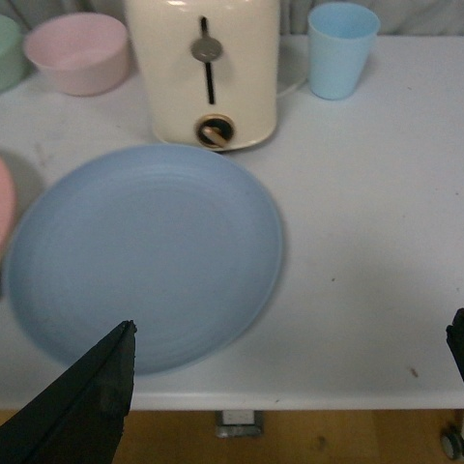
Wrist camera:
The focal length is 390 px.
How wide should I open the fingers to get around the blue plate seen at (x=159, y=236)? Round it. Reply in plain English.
The blue plate seen at (x=159, y=236) is approximately 22 cm in width.
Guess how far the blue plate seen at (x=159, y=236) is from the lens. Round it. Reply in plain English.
The estimated depth of the blue plate seen at (x=159, y=236) from the camera is 35 cm.
